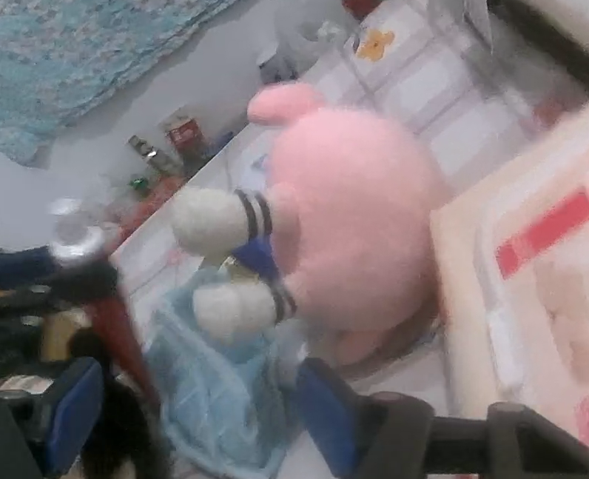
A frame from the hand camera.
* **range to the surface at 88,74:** 154 centimeters
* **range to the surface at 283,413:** 25 centimeters
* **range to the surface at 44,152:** 163 centimeters
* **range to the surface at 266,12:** 153 centimeters
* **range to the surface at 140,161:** 171 centimeters
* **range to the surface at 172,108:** 164 centimeters
